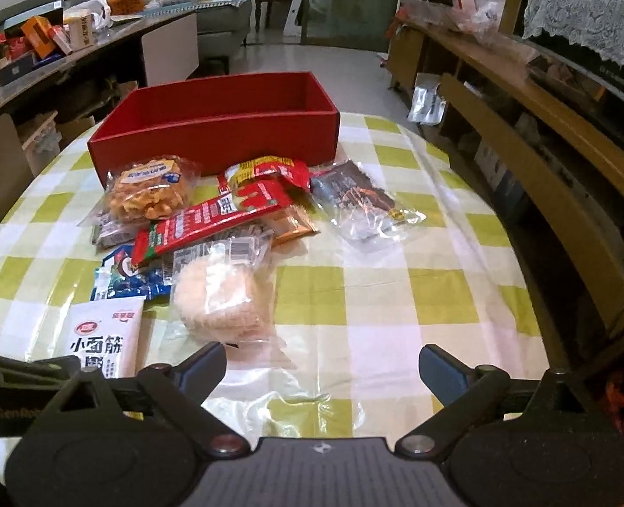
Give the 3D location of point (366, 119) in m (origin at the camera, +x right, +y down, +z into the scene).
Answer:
(0.088, -0.222, 0.501)

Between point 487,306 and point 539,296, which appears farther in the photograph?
point 539,296

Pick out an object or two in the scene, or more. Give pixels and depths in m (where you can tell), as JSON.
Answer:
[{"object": "round cracker pack", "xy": [221, 296], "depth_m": 0.199}, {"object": "dark clear-wrapped packet", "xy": [358, 204]}, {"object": "yellow-red packet", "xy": [271, 171], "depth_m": 0.302}]

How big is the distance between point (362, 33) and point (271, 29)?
3.710 ft

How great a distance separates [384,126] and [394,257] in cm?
29.5

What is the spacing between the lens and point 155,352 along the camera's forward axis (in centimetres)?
21.1

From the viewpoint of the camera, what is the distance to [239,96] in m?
0.467

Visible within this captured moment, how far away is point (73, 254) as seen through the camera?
0.268 metres

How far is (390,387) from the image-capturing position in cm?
20.1

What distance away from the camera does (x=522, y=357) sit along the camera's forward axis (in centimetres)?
23.7

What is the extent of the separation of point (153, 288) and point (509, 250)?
0.366m

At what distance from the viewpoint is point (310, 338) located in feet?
0.740

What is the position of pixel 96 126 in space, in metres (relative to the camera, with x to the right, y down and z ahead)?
(-0.401, -0.241, 0.479)

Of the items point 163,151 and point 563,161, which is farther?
point 563,161

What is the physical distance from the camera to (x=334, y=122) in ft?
1.111

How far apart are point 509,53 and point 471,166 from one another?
48.6 centimetres

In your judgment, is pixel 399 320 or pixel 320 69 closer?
pixel 399 320

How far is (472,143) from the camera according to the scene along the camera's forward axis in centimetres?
74.0
